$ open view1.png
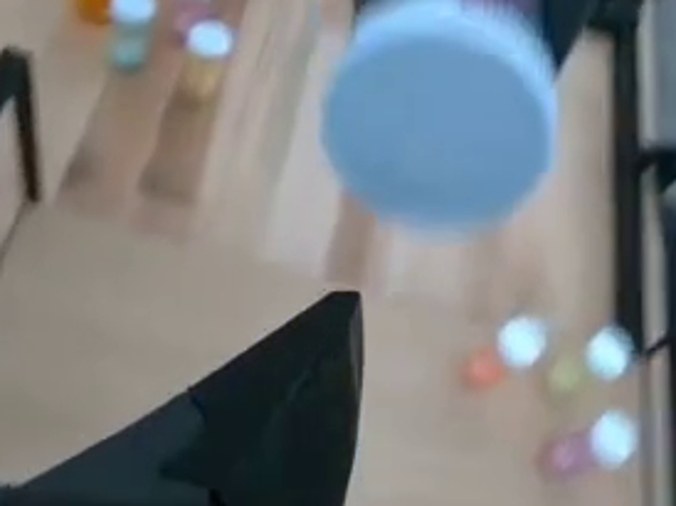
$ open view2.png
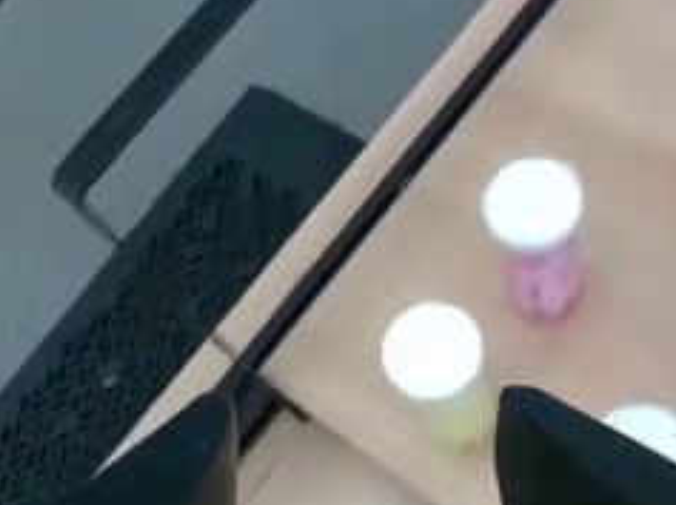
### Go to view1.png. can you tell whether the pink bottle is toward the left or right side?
right

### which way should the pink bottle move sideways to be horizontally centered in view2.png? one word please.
left

